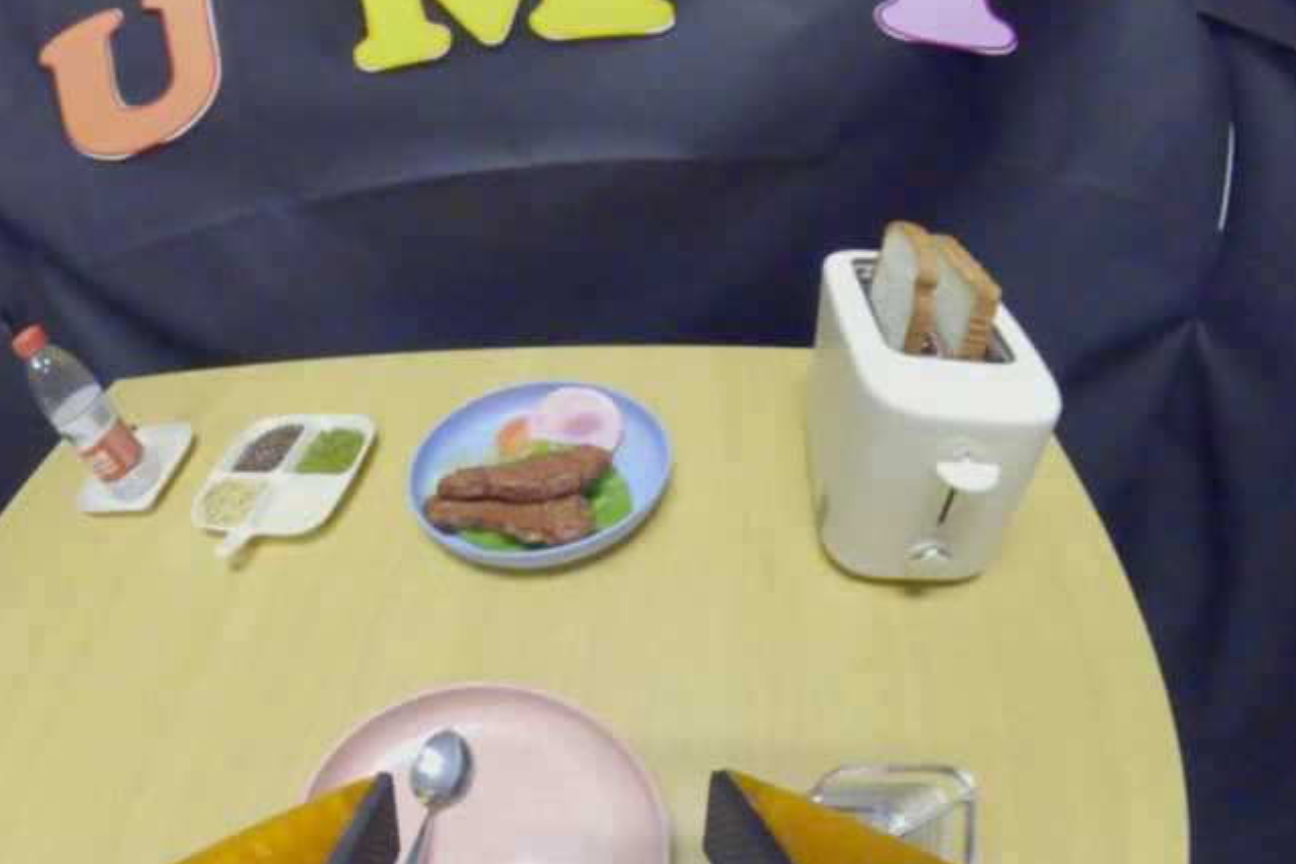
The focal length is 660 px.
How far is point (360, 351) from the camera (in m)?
0.804
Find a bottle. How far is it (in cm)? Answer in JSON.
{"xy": [65, 386], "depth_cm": 46.7}
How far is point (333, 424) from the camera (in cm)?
57.9
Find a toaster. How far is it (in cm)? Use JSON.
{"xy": [929, 426], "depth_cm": 29.9}
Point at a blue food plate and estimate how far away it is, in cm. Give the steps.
Position in the image: (461, 437)
Endpoints: (406, 474), (668, 474)
Apparent size = 668 - 406 = 262 px
Actual size ~ 20.0 cm
Depth = focal length * actual size / apparent size = 660 * 20.0 / 262 = 50.4 cm
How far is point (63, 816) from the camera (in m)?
0.303
